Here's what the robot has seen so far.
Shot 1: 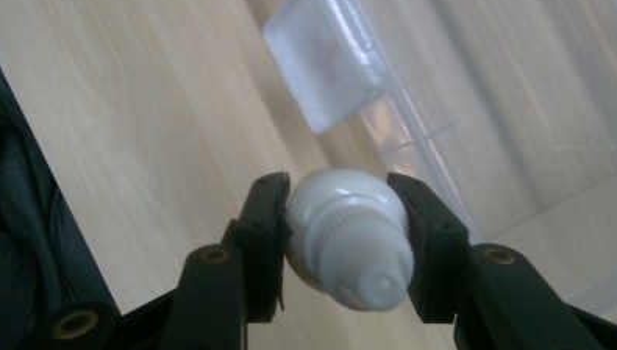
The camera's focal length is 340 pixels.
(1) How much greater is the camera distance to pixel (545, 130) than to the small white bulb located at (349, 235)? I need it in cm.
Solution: 18.1 cm
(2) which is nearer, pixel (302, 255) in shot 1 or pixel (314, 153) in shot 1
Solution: pixel (302, 255) in shot 1
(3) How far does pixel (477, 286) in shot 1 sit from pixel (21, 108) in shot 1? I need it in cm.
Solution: 30.0 cm
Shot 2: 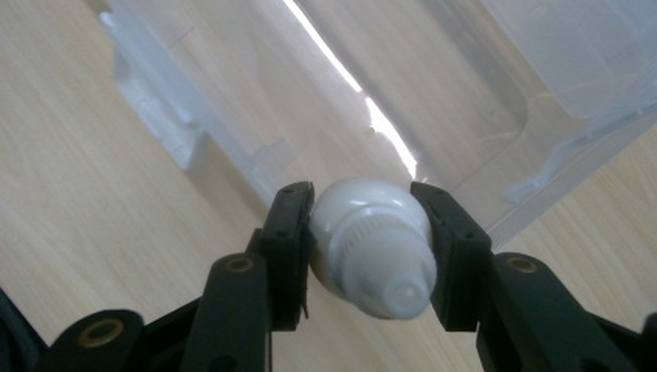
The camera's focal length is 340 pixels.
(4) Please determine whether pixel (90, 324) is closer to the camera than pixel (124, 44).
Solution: yes
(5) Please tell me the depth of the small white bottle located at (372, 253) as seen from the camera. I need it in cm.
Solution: 7.0 cm
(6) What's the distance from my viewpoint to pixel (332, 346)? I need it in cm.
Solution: 25.4 cm
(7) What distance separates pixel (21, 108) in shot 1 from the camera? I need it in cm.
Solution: 23.7 cm
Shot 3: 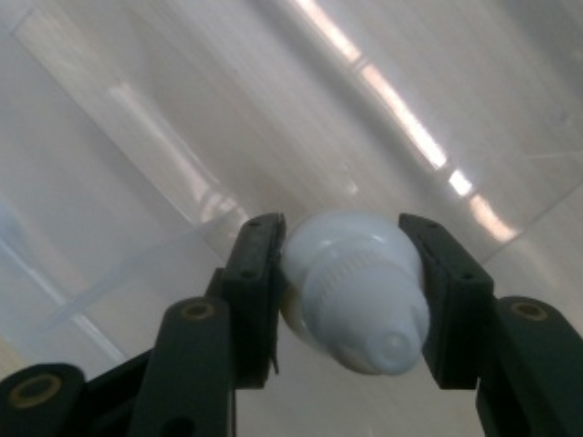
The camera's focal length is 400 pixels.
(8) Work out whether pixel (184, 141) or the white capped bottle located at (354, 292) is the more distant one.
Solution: pixel (184, 141)
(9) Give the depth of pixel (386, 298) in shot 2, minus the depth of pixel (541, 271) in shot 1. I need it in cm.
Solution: -18.6 cm
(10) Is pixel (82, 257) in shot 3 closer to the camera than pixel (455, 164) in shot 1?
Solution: yes
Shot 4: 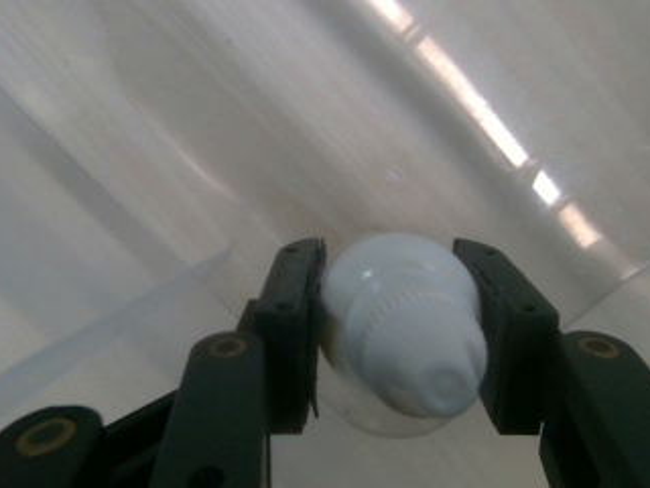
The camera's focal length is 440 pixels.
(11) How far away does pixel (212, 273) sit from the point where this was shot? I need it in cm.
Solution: 14.9 cm
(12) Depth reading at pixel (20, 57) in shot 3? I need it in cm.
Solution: 17.8 cm
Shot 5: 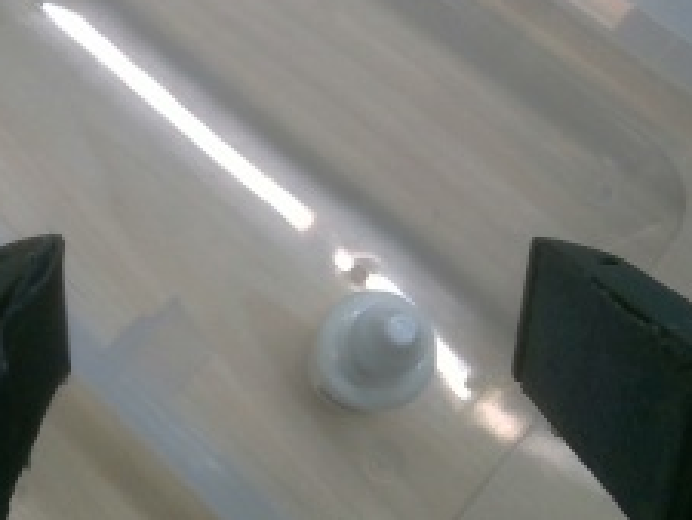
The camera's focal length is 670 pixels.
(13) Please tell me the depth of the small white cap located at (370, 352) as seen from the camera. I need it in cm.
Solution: 15.1 cm
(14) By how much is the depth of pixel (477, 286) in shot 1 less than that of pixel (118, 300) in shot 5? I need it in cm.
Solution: 15.7 cm
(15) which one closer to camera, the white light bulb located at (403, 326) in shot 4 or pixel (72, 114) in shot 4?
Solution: the white light bulb located at (403, 326) in shot 4
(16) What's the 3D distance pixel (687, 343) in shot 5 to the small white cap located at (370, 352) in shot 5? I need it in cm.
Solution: 8.0 cm
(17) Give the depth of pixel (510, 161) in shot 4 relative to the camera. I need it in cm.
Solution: 13.1 cm
